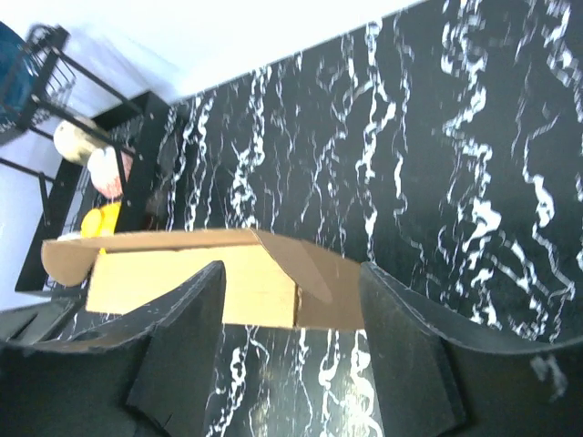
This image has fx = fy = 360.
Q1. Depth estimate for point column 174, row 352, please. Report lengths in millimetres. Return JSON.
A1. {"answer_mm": 87}

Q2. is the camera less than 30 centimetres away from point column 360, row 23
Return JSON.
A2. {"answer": false}

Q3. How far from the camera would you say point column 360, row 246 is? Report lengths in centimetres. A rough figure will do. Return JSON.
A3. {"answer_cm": 43}

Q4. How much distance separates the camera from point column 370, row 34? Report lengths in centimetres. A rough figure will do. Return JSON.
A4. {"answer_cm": 55}

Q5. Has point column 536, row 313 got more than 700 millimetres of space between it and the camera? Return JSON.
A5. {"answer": false}

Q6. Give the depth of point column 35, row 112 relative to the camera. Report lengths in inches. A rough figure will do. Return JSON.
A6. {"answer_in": 21}

